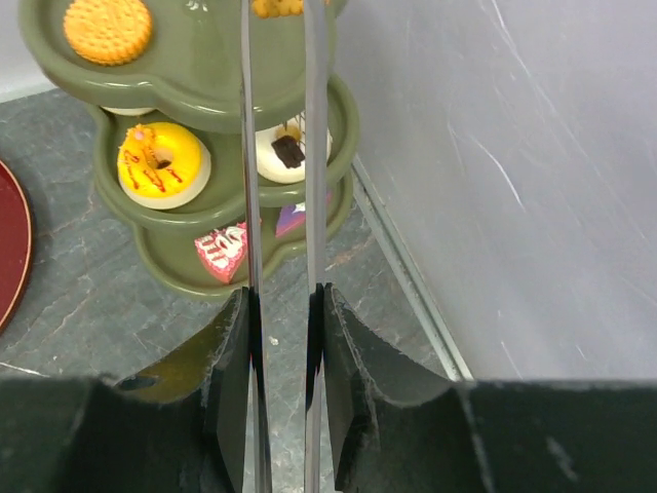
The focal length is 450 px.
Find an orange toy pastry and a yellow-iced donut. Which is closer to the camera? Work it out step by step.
Orange toy pastry: pixel (106, 25), depth ~ 24.6 cm
Yellow-iced donut: pixel (163, 156), depth ~ 33.9 cm
Compare the depths: 24.6 < 33.9
Closer to the camera: orange toy pastry
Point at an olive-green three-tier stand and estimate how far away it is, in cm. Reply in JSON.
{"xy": [182, 79], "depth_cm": 24.5}
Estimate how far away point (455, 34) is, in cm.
34.2
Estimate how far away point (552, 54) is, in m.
0.271
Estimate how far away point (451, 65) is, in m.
0.359
